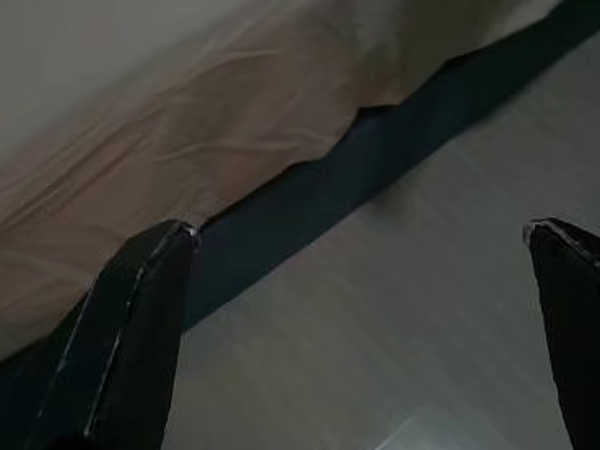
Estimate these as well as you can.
Q1. Estimate the camera's range to the spot at column 155, row 231.
A1. Approximately 4.1in.

Q2. The spot at column 410, row 411 vs the spot at column 135, row 338: is the first one nearer the camera?
A2. Nope.

Q3. The spot at column 283, row 160: less than 15in from camera?
A3. Nope.

Q4. which is deeper the spot at column 56, row 129 or the spot at column 334, row 38
A4. The spot at column 334, row 38.

